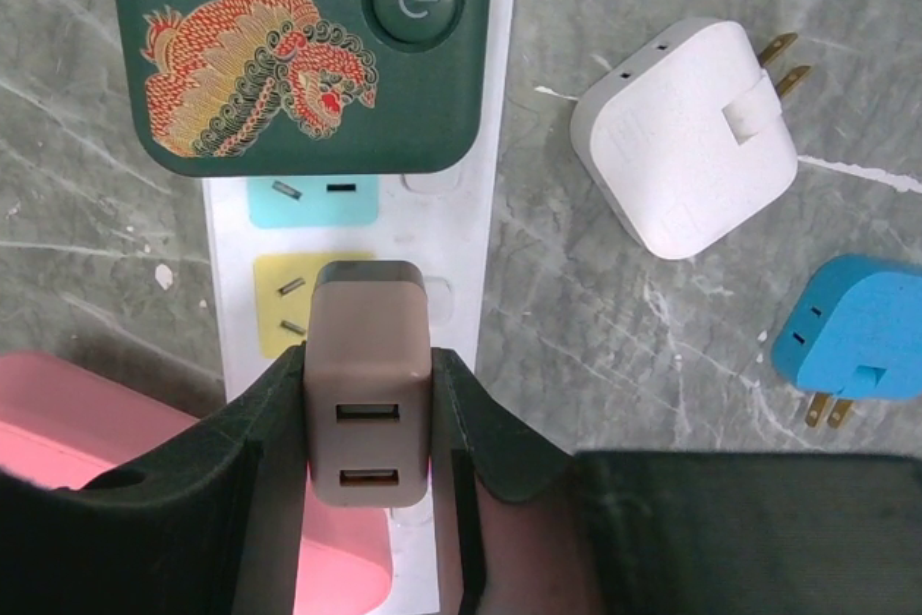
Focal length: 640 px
Input: Sorting by position in the frame with the highest in the image listed first, which of the orange dragon or the blue two-pin plug comes first?
[1] the orange dragon
[2] the blue two-pin plug
Output: 1
Input: If the brown USB adapter near (368, 340) started tipping sideways toward the blue two-pin plug, which side of the brown USB adapter near (368, 340), left or right as the camera sees it, would need a brace?
[1] right
[2] left
Output: 1
Input: Turn the image a quarter turn counterclockwise. Which of the orange dragon or the brown USB adapter near (368, 340) would then be further right?
[1] the orange dragon
[2] the brown USB adapter
Output: 2
Input: To narrow the gap between the blue two-pin plug and the brown USB adapter near (368, 340) by nudging only the brown USB adapter near (368, 340), which side of the brown USB adapter near (368, 340) do you touch, left or right, in the camera's view?
[1] left
[2] right
Output: 1
Input: Suppose the picture is shown in a mirror. Does the white adapter near (682, 142) then appear on the left?
[1] yes
[2] no
Output: 1
Input: If the orange dragon and the white adapter near (682, 142) were packed into a tray keeping their left-to-right order from the photo, which end would the orange dragon go in, left or right?
[1] left
[2] right
Output: 1
